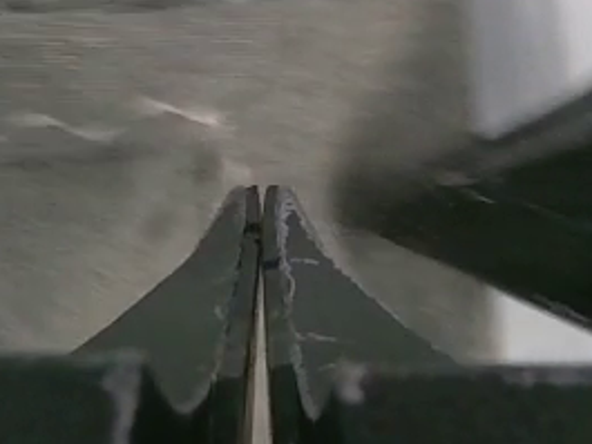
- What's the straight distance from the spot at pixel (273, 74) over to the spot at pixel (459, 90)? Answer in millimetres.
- My estimate is 76 mm.
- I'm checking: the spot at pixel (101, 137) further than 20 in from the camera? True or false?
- False
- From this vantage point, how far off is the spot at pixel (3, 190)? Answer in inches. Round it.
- The spot at pixel (3, 190) sits about 7 in away.
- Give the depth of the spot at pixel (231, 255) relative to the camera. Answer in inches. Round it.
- Looks like 4 in.
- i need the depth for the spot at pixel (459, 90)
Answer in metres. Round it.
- I'd say 0.27 m.
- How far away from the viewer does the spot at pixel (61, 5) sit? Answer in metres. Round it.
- 0.18 m from the camera.
